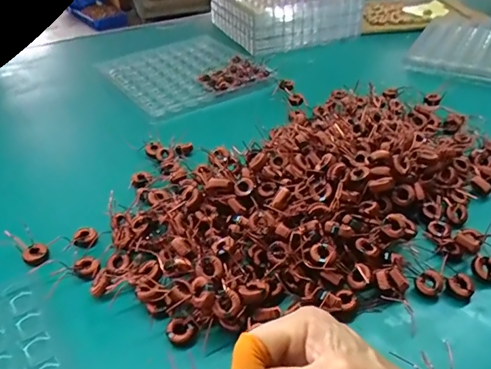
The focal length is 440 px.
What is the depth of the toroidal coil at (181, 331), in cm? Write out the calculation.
Edges: (166, 330), (196, 330)
True span ~ 3.0 cm
Apparent span = 196 - 166 = 30 px
Depth = focal length * true span / apparent span = 440 * 3.0 / 30 = 44.0 cm
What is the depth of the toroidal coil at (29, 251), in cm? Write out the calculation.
Edges: (4, 233), (49, 250)
True span ~ 5.7 cm
Apparent span = sqrt((49 - 4)**2 + (250 - 233)**2) = 48 px
Depth = focal length * true span / apparent span = 440 * 5.7 / 48 = 52.2 cm
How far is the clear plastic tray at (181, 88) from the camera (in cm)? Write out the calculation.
Edges: (96, 64), (275, 80)
True span ~ 37.9 cm
Apparent span = sqrt((275 - 96)**2 + (80 - 64)**2) = 180 px
Depth = focal length * true span / apparent span = 440 * 37.9 / 180 = 92.6 cm
